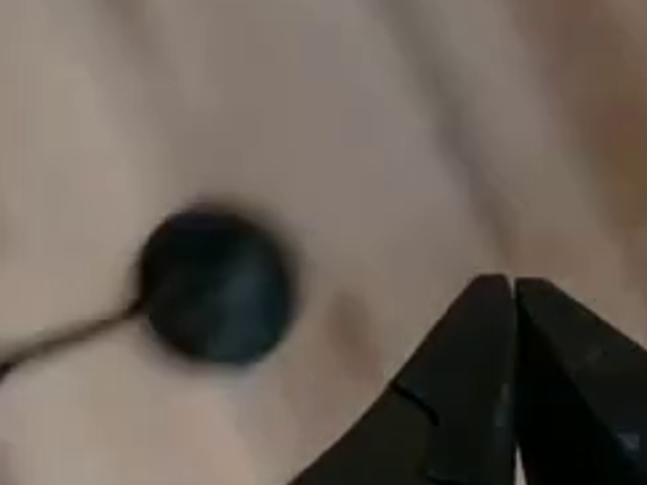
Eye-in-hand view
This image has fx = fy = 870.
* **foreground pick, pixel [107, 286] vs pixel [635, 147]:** pixel [635, 147]
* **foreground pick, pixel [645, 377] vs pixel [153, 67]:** pixel [645, 377]
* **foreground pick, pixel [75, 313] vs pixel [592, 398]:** pixel [592, 398]
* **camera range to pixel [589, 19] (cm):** 32.7
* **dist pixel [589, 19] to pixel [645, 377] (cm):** 28.2
